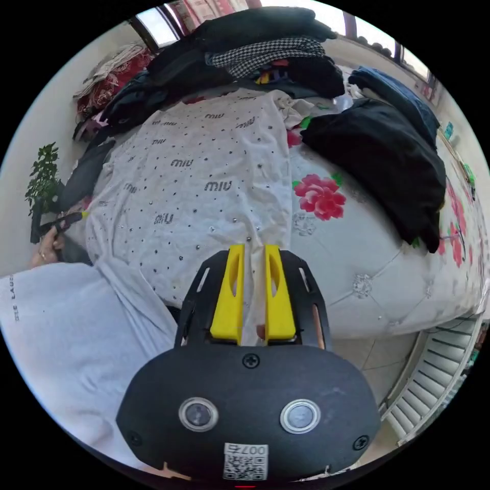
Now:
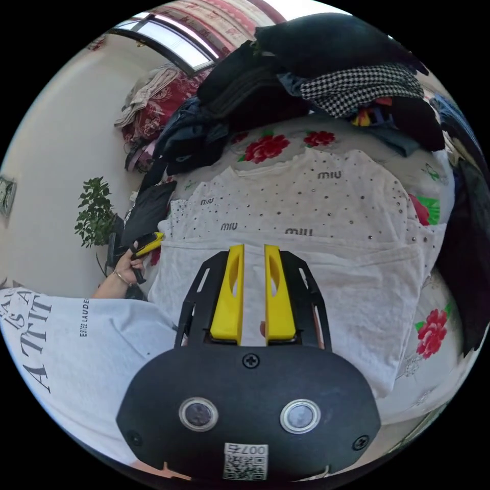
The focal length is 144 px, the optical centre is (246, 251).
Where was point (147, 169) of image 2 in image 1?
[92, 138]
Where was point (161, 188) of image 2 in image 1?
[101, 148]
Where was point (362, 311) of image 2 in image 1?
[227, 179]
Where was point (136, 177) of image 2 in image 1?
[81, 147]
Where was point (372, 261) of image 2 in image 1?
[236, 147]
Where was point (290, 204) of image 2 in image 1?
[189, 132]
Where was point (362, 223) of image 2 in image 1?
[234, 130]
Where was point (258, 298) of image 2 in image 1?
[152, 191]
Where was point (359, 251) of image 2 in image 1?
[227, 144]
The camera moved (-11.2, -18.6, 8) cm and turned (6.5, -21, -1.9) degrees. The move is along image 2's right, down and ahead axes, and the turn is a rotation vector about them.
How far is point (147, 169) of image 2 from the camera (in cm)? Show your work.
Same point in image 1: (92, 138)
Lens distortion: too large to triangulate
Estimated depth ≈ 92.1 cm
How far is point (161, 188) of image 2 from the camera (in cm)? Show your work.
Same point in image 1: (101, 148)
Lens distortion: too large to triangulate
Estimated depth ≈ 58.3 cm
